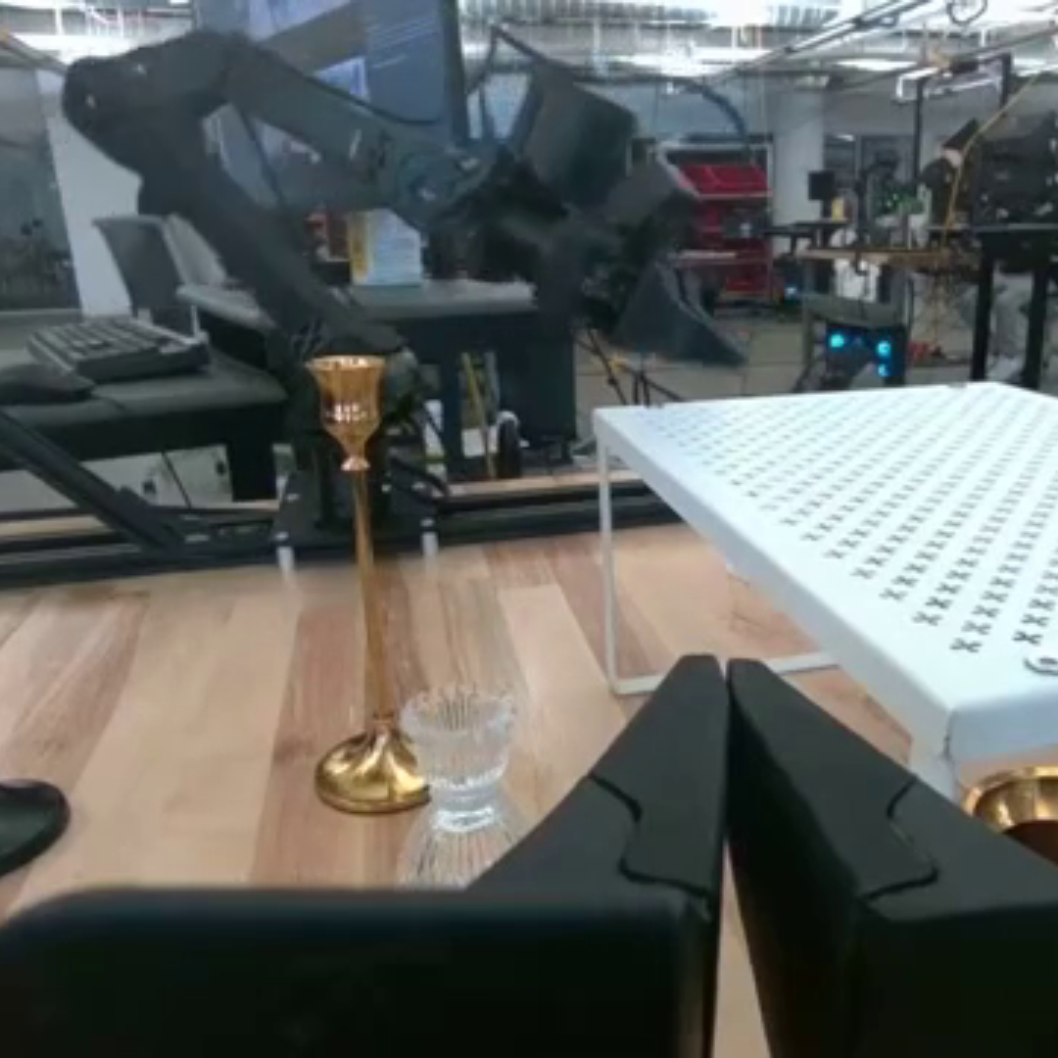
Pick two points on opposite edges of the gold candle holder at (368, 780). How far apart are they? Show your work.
Actual size ≈ 19.5 cm
Opposite edges: (365, 356), (372, 812)
Size in pixels = sqrt((372 - 365)^2 + (812 - 356)^2) = 456 px
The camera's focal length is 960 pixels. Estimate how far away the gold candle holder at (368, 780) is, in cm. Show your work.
Distance = focal length * actual size / size in pixels = 960 * 19.5 / 456 = 41.1 cm
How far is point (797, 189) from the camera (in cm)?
443.4
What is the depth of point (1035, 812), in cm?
14.7
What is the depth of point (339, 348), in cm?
68.3
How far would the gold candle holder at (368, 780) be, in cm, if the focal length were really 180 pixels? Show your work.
Distance = focal length * actual size / size in pixels = 180 * 19.5 / 456 = 7.7 cm
